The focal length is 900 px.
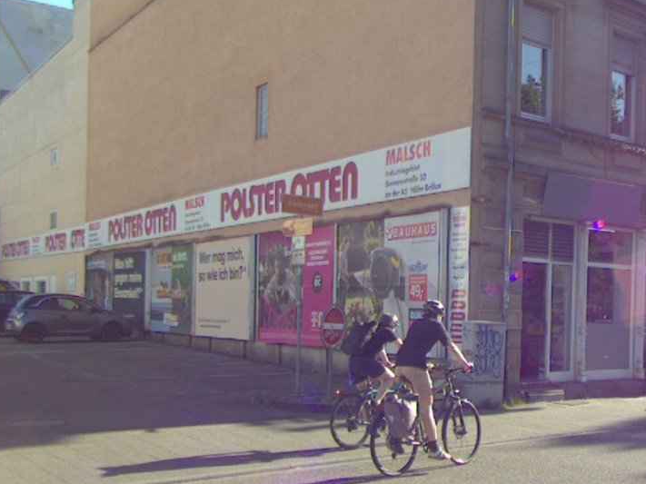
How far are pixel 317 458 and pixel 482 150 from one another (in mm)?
7239

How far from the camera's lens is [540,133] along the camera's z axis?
639 inches

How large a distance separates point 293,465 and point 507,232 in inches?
289

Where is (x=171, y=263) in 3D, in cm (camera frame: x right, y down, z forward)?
(-446, 67, 2765)

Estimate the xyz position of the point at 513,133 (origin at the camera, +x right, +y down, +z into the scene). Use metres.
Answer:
(3.40, -1.85, 15.97)

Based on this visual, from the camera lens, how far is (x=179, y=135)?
91.6 feet

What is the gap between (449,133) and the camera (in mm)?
16024

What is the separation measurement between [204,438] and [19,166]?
41032mm

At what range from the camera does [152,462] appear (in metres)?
9.63

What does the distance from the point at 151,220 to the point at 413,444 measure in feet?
70.8

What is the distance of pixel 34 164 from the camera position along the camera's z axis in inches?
1814

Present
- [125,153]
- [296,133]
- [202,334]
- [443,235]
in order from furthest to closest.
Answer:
[125,153], [202,334], [296,133], [443,235]

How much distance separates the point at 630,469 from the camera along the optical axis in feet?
29.8

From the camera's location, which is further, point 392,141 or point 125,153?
point 125,153

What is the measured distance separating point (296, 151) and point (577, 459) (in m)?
12.6

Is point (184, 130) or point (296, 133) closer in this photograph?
point (296, 133)

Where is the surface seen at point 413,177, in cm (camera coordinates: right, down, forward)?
(172, -115, 1688)

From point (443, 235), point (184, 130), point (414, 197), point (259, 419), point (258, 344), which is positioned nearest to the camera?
point (259, 419)

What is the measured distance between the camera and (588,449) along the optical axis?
1057 centimetres

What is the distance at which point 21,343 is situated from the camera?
26.8 meters

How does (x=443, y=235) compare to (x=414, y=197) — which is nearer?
(x=443, y=235)

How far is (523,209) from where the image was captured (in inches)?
631

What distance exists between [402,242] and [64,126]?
1098 inches
